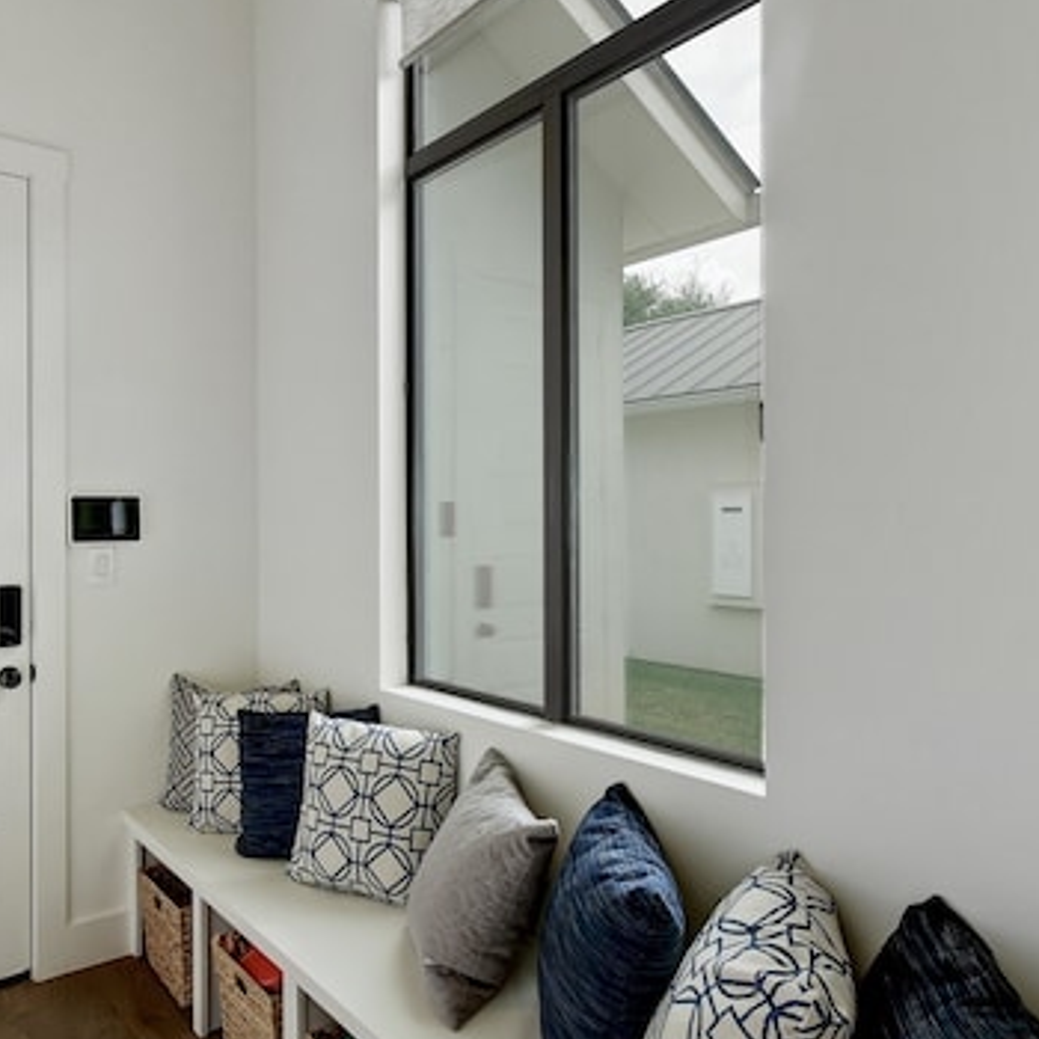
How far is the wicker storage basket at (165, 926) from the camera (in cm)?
247.3
